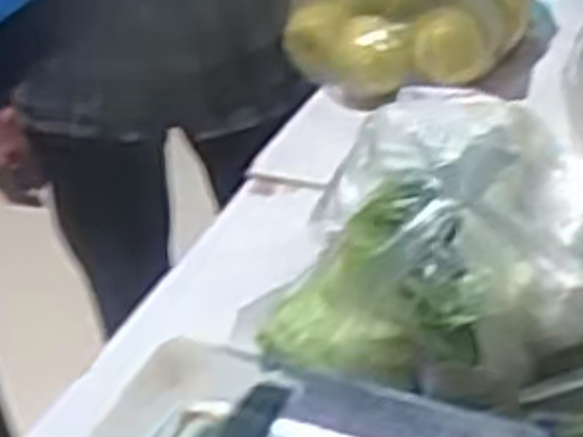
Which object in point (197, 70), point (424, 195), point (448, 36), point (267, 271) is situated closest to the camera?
point (424, 195)

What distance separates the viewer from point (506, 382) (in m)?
0.745

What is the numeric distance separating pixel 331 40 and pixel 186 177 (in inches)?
13.68

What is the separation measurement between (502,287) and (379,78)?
42.2 centimetres

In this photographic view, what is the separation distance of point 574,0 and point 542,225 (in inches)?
14.75

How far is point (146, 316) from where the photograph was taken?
0.973m

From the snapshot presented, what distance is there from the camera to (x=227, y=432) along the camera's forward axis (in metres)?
0.665

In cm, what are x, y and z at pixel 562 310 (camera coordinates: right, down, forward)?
(17.5, 6.0, 73.8)

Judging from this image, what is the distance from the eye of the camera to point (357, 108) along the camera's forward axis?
45.57 inches

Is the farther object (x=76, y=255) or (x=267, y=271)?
(x=76, y=255)

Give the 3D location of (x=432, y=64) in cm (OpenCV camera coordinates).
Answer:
(13.8, -15.1, 111.9)

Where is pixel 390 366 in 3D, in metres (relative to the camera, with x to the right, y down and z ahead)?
(0.066, 0.097, 0.763)

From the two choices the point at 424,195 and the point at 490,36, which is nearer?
the point at 424,195

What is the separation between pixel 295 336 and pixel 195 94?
2.054ft

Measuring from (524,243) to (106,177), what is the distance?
2.533 ft

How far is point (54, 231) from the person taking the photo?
1.471 m

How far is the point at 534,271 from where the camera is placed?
76.7 cm

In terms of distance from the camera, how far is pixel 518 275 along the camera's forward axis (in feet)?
2.511

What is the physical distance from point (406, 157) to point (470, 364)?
0.482ft

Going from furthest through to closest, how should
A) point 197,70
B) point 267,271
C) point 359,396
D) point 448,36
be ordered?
point 197,70
point 448,36
point 267,271
point 359,396

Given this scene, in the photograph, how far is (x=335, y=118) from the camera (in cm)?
116.2

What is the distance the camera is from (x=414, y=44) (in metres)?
1.114

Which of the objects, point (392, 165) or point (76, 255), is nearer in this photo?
point (392, 165)
